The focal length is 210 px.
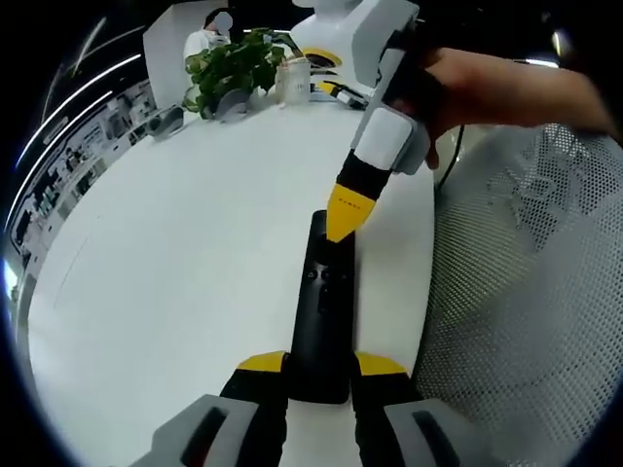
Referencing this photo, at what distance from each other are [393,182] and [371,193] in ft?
0.458

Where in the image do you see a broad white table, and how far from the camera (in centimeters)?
(186, 253), 17.4 centimeters

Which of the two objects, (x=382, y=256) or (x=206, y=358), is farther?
(x=382, y=256)

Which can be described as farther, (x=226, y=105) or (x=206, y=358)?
(x=226, y=105)

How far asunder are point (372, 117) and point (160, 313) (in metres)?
0.217

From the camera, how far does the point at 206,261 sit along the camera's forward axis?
16.9cm

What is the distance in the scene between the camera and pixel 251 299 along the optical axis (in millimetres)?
148

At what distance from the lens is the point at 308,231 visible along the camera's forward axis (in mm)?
186

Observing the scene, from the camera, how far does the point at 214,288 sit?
0.502 feet

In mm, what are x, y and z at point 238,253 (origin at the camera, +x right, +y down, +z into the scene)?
(-73, 4, 173)

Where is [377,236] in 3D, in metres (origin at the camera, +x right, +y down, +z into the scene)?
(0.050, -0.011, 0.179)

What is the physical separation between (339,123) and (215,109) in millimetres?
373

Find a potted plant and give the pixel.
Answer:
(232,68)

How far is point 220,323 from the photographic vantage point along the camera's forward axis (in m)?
0.136

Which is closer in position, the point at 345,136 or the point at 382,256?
the point at 382,256

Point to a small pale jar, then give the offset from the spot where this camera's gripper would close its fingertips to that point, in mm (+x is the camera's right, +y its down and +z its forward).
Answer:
[294,80], offset (-67, -484, 269)

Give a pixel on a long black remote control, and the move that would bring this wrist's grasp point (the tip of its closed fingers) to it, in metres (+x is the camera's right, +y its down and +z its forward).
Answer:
(323, 307), offset (0.004, -0.013, 0.004)

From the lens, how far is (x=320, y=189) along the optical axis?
8.68 inches

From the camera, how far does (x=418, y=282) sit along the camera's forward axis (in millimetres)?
152

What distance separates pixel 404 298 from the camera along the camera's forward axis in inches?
5.71

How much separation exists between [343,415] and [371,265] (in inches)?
4.59
